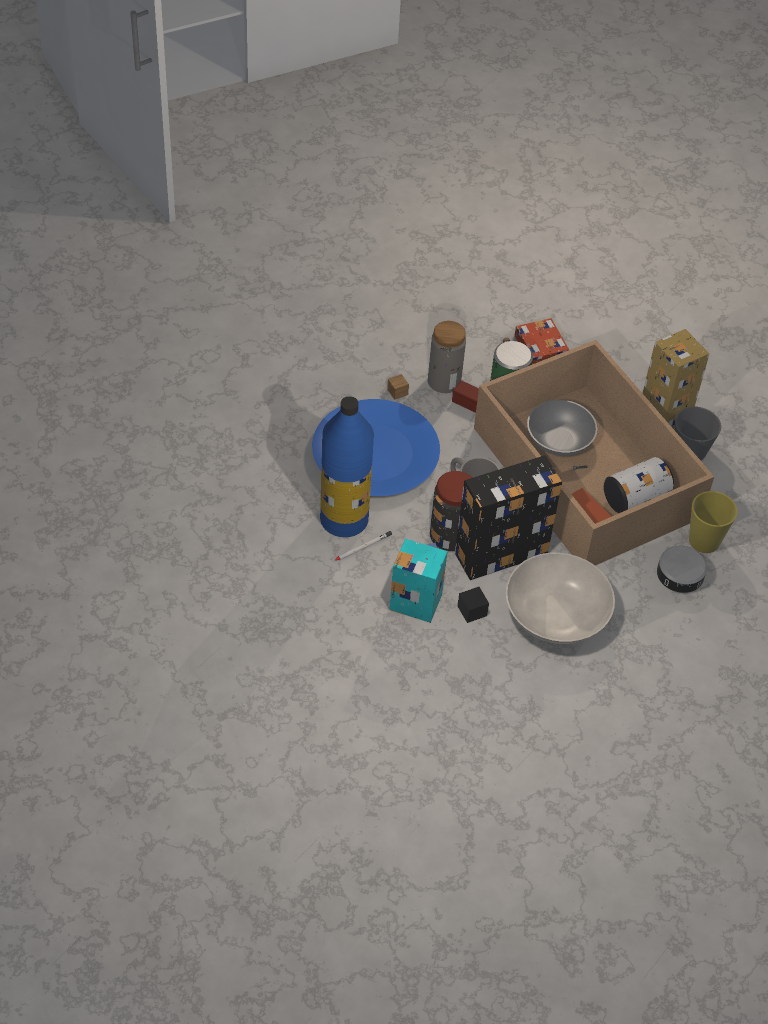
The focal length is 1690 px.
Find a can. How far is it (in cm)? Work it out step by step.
Location: (681, 569)
Endpoints: (659, 562), (704, 576)
Span in pixels = √((704 − 659)² + (576 − 562)²) = 47 px
Real span ≈ 8.2 cm
Depth = focal length × real span ÷ span in pixels = 1690 × 8.2 ÷ 47 = 294.9 cm
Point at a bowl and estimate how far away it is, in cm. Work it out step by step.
Location: (560, 598)
Endpoints: (506, 598), (614, 598)
Span in pixels = 614 − 506 = 108 px
Real span ≈ 18.7 cm
Depth = focal length × real span ÷ span in pixels = 1690 × 18.7 ÷ 108 = 292.6 cm
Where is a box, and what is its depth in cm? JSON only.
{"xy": [417, 580], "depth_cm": 285.2}
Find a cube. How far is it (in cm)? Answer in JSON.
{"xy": [398, 387], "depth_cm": 323.5}
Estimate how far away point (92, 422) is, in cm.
318.4
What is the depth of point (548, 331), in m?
3.35
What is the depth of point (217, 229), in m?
3.53
